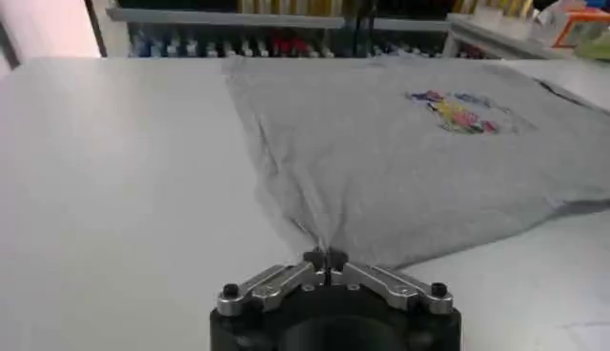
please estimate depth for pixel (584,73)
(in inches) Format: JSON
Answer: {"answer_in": 28}
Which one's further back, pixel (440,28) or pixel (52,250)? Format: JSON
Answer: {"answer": "pixel (440,28)"}
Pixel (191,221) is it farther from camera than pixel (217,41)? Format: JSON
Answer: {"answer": false}
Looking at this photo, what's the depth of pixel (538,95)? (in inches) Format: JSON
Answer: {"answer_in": 22}
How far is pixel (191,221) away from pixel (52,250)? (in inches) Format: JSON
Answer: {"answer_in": 4}
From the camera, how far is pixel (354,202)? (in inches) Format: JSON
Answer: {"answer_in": 11}
